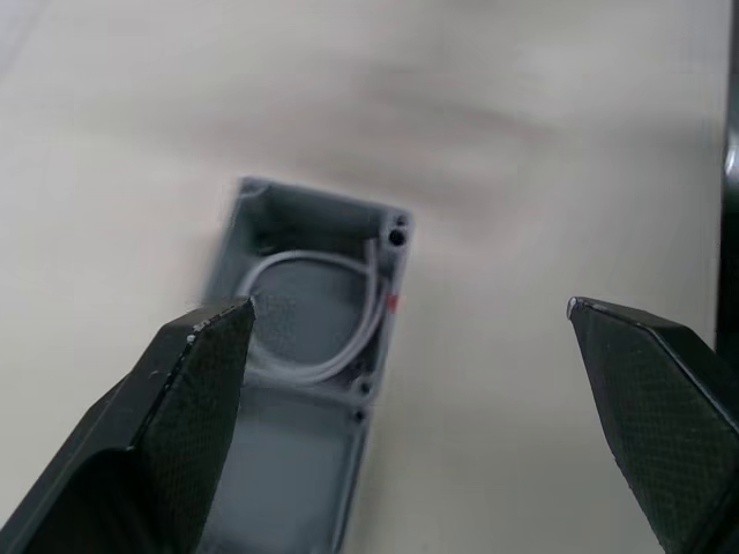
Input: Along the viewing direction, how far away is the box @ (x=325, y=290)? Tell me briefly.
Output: 8.1 inches, roughly.
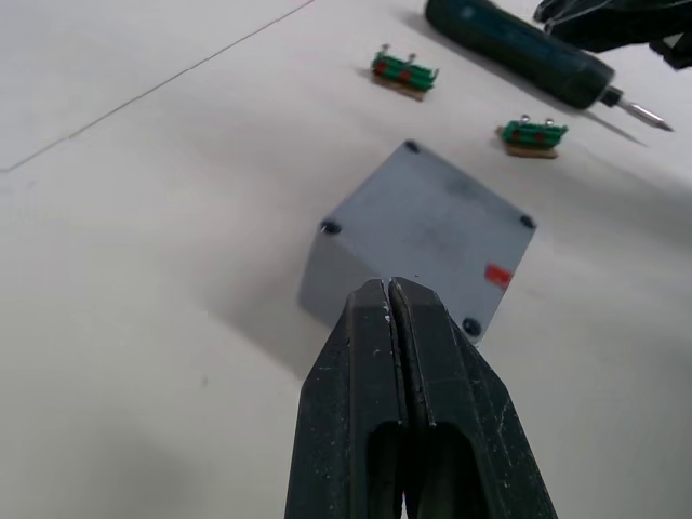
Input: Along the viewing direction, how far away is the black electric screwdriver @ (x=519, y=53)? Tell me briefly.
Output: 14.5 inches, roughly.
